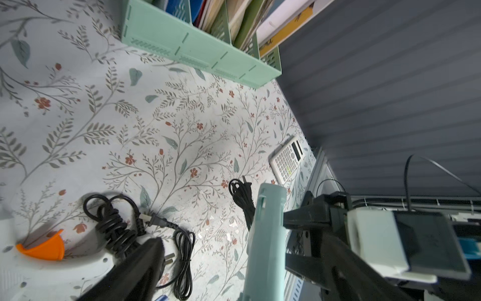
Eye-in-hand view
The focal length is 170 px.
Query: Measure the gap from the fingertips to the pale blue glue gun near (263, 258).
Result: Around 0.046 m to the pale blue glue gun near (263, 258).
